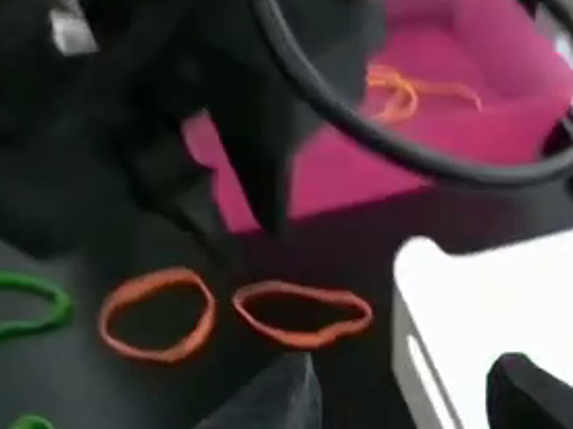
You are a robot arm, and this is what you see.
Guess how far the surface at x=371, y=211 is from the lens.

440 mm, roughly.

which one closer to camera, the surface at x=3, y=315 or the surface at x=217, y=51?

It's the surface at x=217, y=51.

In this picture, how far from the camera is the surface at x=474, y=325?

Its depth is about 368 mm.

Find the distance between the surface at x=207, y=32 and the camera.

It's about 236 mm away.

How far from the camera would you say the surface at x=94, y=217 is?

Roughly 233 mm.

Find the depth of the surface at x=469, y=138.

The camera is 423 mm from the surface at x=469, y=138.

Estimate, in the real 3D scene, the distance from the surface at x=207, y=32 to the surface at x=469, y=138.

About 235 mm apart.

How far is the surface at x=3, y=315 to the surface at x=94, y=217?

About 190 mm.

